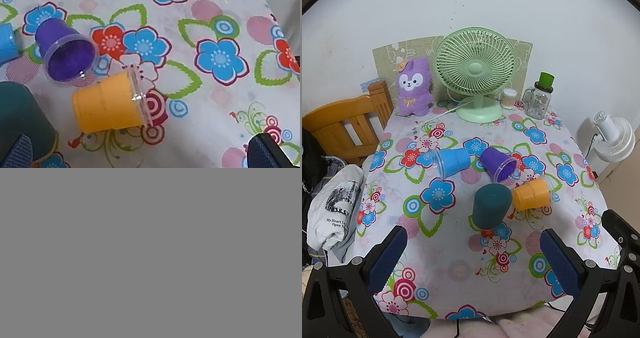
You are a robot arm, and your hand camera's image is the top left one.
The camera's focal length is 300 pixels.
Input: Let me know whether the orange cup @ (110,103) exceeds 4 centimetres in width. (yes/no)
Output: yes
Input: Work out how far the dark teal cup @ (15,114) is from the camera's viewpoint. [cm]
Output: 26.1 centimetres
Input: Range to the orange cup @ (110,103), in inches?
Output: 12.5 inches
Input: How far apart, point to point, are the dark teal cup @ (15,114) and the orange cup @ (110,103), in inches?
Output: 4.1 inches
